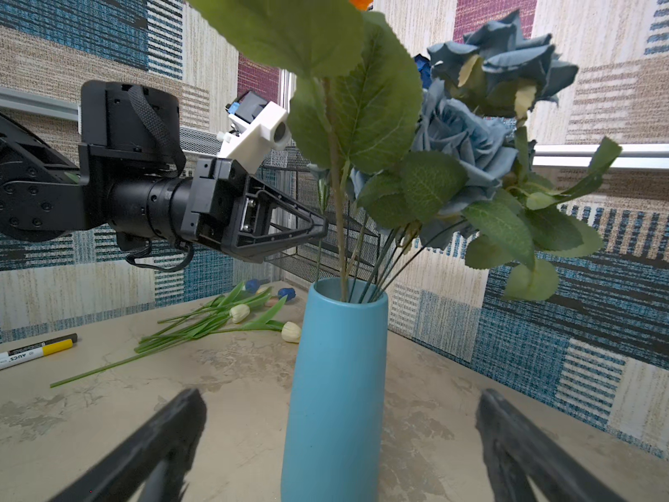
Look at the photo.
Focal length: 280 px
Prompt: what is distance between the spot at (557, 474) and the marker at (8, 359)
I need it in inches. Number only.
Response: 26.9

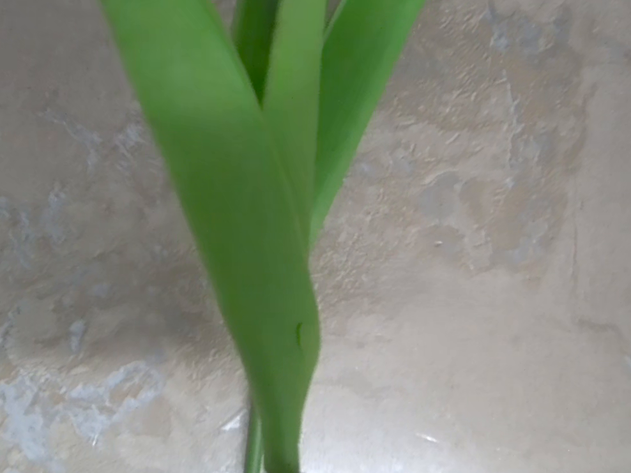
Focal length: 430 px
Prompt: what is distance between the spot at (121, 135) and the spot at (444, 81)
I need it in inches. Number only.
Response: 3.9

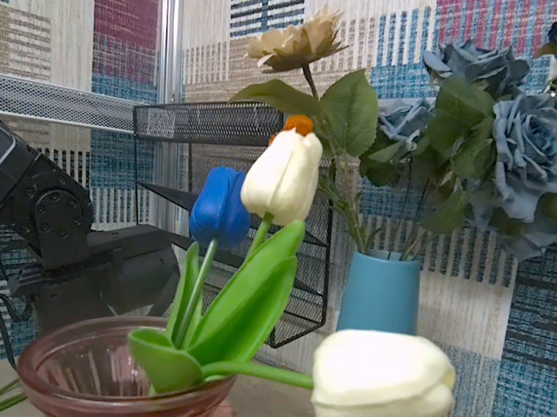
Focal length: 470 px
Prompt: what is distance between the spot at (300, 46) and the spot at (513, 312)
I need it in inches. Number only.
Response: 15.4

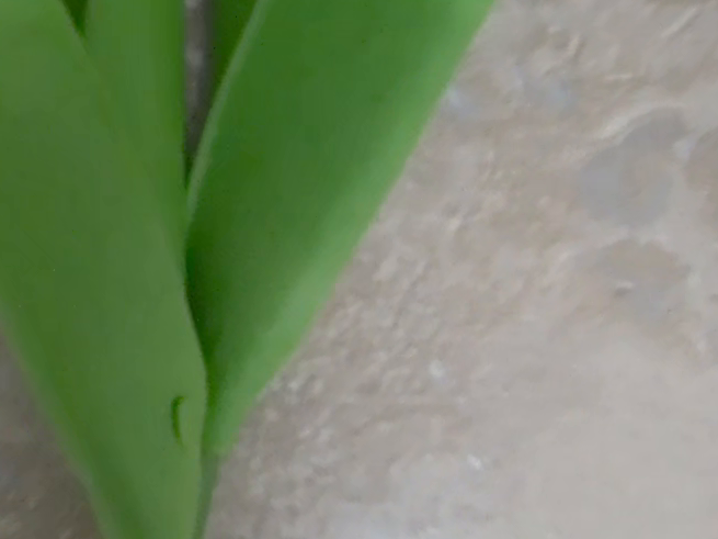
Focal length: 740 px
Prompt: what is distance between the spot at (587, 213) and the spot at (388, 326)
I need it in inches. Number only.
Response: 1.1

